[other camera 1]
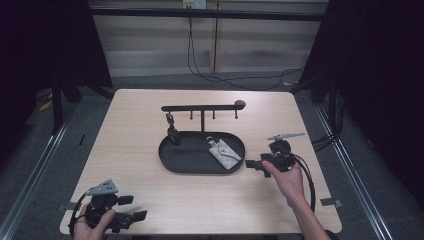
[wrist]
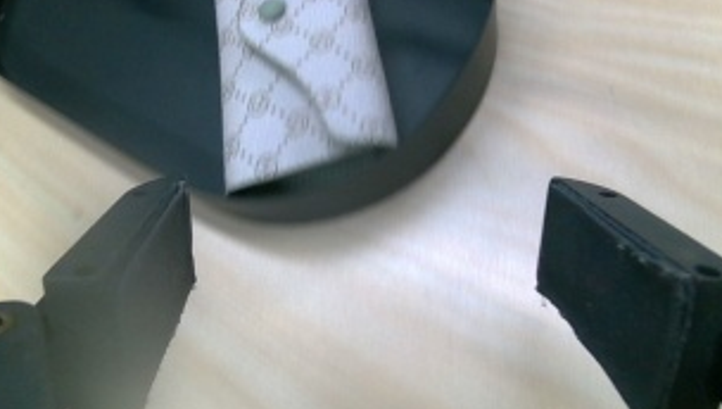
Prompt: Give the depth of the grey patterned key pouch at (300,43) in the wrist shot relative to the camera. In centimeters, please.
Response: 18.7 cm

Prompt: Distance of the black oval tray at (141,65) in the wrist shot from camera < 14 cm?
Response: no

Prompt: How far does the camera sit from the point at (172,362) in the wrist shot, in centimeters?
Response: 18.2 cm

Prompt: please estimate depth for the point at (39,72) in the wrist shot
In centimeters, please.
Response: 25.5 cm

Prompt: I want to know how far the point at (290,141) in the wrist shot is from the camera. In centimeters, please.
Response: 17.7 cm

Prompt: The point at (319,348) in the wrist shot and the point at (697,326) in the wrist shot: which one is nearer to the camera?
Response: the point at (697,326) in the wrist shot

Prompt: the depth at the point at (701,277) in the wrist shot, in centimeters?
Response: 6.9 cm

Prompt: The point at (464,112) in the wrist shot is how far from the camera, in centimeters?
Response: 17.4 cm

